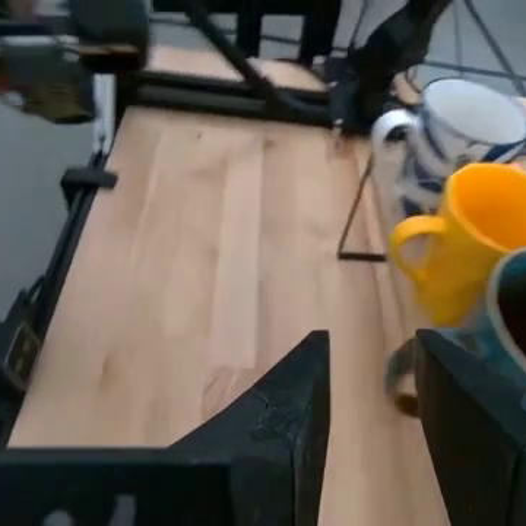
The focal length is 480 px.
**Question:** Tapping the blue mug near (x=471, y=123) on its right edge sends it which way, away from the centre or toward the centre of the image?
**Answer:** toward the centre

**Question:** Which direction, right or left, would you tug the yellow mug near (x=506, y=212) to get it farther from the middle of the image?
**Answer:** right

